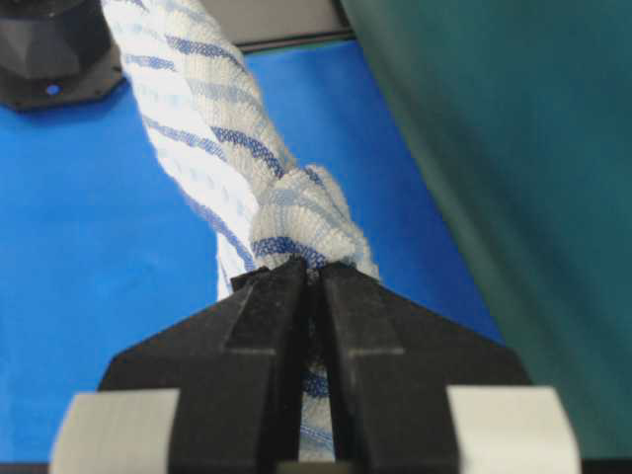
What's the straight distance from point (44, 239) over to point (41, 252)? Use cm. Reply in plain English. Straight-line distance, point (44, 239) to point (41, 252): 1.4 cm.
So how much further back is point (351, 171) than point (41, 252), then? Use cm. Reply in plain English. The extra depth of point (351, 171) over point (41, 252) is 8.5 cm.
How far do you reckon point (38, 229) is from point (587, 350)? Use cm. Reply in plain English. Taking depth into account, point (38, 229) and point (587, 350) are 46.7 cm apart.
